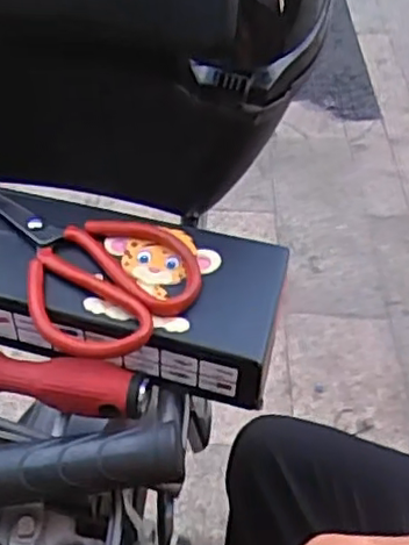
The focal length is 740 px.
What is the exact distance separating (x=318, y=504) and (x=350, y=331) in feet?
2.527

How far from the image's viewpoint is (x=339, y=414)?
49.66 inches

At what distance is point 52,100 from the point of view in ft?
1.645

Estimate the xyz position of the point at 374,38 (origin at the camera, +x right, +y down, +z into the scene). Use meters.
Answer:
(0.469, -0.646, 2.050)

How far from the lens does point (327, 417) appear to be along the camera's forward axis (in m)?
1.262

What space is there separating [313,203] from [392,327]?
1.164ft

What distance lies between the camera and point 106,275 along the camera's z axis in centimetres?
46.5

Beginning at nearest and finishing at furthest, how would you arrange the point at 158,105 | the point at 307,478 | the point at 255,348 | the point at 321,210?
the point at 255,348
the point at 158,105
the point at 307,478
the point at 321,210

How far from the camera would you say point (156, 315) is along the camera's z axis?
447mm

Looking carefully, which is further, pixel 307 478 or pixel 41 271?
pixel 307 478

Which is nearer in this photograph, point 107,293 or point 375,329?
point 107,293

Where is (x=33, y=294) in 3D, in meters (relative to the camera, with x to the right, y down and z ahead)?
(-0.105, 0.014, 0.445)

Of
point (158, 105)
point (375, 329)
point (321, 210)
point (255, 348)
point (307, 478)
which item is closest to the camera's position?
point (255, 348)

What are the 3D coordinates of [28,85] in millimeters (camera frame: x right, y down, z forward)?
(-121, -129, 495)

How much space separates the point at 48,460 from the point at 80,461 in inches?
0.73

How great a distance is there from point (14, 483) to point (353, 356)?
1.008 metres

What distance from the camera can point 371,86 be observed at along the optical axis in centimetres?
195.9

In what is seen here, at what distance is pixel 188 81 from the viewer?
463 millimetres

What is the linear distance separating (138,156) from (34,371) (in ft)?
0.559

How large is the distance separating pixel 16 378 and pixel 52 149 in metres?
0.173

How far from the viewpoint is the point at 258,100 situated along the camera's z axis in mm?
459

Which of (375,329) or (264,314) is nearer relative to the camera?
(264,314)

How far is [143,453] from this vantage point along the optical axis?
15.70 inches
